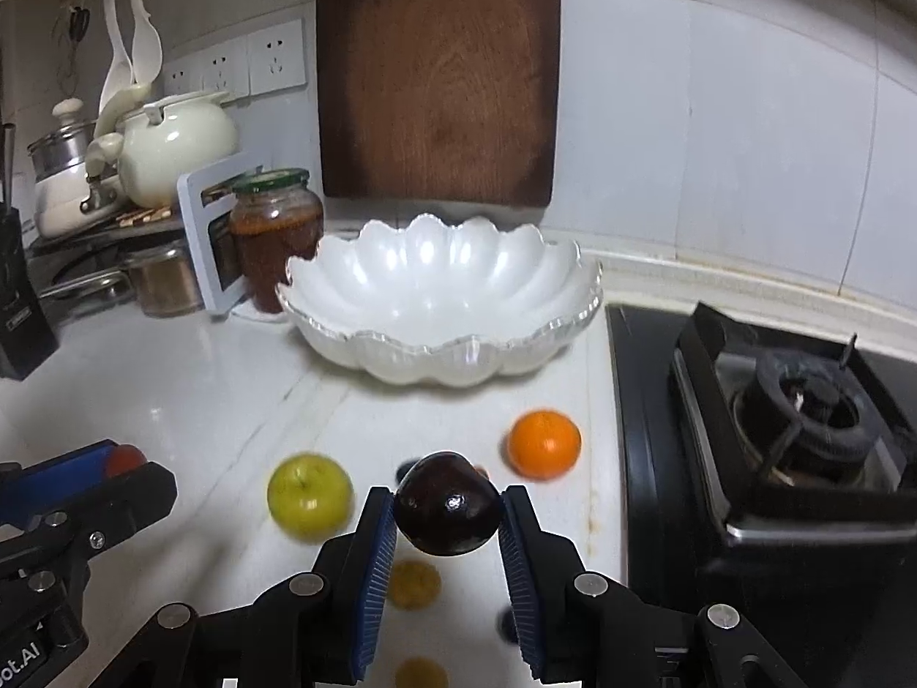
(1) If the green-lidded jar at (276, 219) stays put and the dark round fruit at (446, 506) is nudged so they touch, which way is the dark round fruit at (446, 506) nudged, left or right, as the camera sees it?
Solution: left
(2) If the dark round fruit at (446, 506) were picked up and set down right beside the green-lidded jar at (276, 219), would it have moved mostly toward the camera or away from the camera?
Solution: away from the camera
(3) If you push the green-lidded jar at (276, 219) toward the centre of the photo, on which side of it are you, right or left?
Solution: left
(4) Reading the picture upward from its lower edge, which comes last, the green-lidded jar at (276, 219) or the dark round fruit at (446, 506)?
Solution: the green-lidded jar
